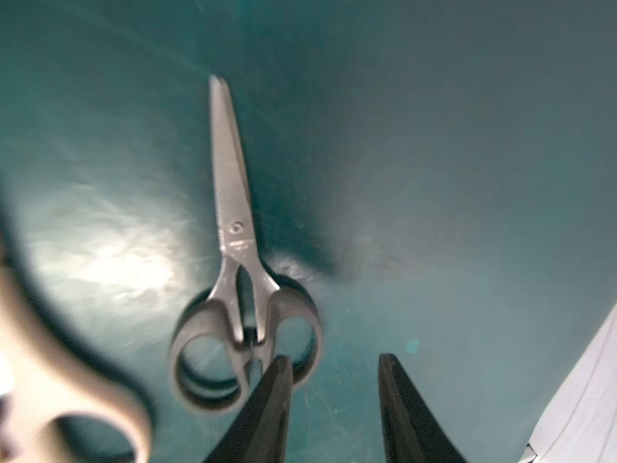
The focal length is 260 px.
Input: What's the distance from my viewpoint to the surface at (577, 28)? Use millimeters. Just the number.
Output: 99
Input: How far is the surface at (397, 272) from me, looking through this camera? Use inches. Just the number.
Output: 4.9
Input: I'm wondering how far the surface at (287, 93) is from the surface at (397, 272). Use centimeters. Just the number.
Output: 8.8
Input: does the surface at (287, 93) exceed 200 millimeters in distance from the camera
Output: No
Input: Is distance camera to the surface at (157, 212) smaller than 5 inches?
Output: Yes
